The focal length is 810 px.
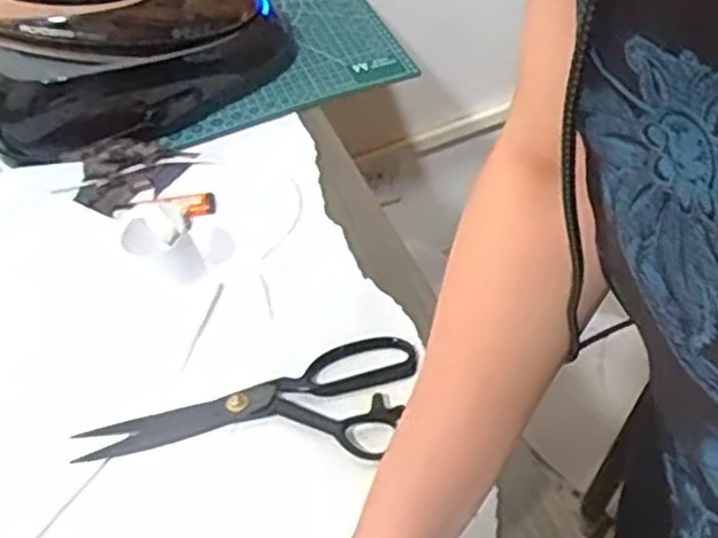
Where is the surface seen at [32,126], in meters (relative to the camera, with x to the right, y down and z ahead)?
(-0.314, -0.144, 0.855)

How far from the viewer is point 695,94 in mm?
190

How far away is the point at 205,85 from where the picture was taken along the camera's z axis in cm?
86.5

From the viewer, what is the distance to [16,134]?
2.790ft

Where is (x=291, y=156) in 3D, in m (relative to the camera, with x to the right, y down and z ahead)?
(-0.063, -0.114, 0.825)

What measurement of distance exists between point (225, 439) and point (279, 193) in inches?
10.67

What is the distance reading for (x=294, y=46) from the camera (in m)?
0.908

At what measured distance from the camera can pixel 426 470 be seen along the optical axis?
408 mm

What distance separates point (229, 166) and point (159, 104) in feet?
0.342

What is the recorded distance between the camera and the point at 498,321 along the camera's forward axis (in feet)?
1.311

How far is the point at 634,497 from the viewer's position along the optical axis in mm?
673

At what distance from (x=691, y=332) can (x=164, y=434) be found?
483 mm

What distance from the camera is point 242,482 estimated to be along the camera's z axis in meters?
0.611

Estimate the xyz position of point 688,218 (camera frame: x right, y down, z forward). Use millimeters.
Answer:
(88, -13, 204)

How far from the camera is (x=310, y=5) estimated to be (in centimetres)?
99.2

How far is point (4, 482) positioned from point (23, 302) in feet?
0.627
